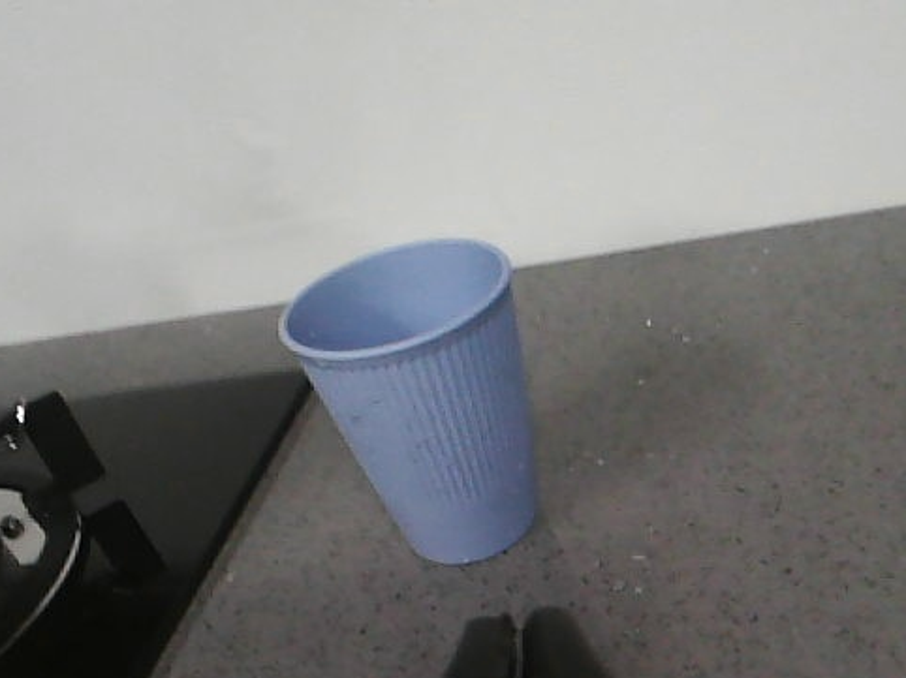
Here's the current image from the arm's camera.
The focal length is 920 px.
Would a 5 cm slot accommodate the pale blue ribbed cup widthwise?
No.
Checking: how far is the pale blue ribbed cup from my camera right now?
27.8 cm.
